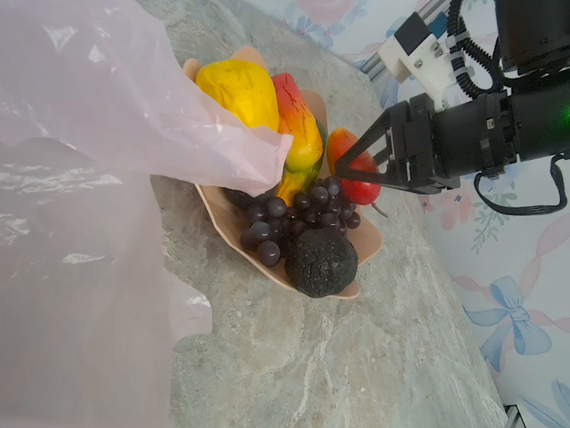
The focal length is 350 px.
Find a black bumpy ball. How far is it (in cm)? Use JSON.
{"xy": [322, 262], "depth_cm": 28.3}
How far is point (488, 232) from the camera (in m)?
0.703
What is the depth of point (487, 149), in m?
0.285
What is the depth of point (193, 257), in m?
0.307
